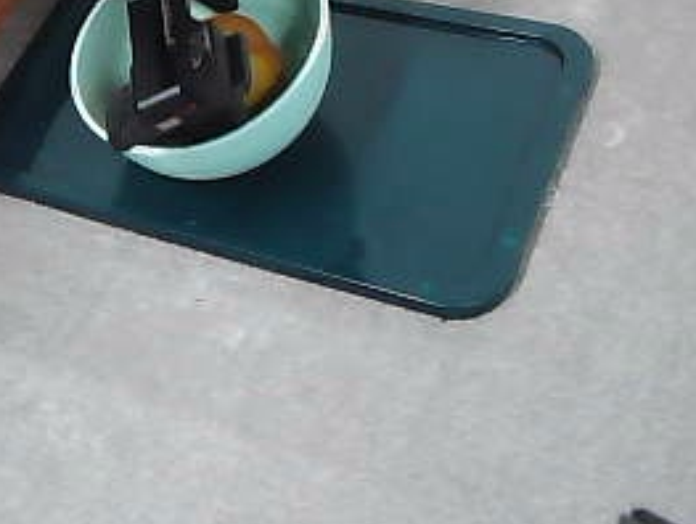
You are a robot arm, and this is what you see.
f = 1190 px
i need the depth for the desk located at 181,432
In cm, please. Number only.

47.1

Tell me the distance from the camera to pixel 580,223. In cm, please. Number only.

51.8

Let me know whether pixel 604,403 is farther from the camera than 30 centimetres. Return a boolean.

true

From the camera, how far is pixel 400,398? In cm, please. Number only.

47.6

Report the point-to-point distance between the desk located at 181,432 and pixel 604,403. In cm, please. Number only.

16.2

Pick the nearer of pixel 625,107 and pixel 175,54.

pixel 175,54

How far is pixel 345,475 from me, looking through this camera? In cm, please. Number only.

45.9

What distance separates pixel 684,501 from the camera? In cm, please. Number only.

44.8

